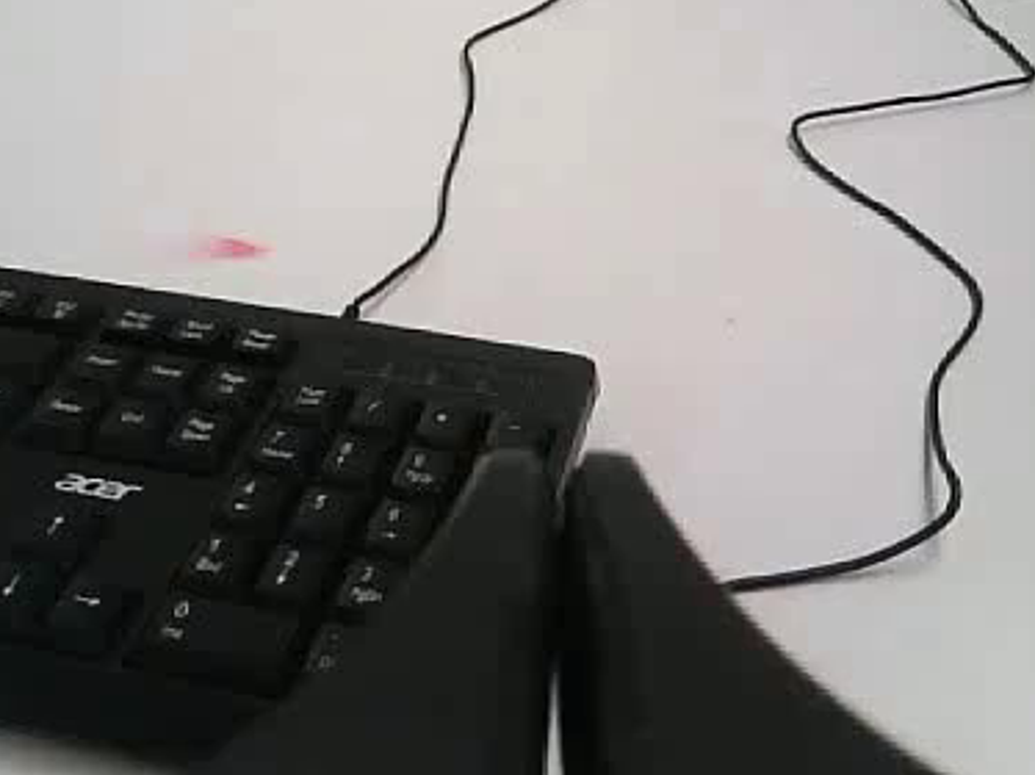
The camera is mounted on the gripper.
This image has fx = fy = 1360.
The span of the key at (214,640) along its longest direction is 3.2 centimeters.
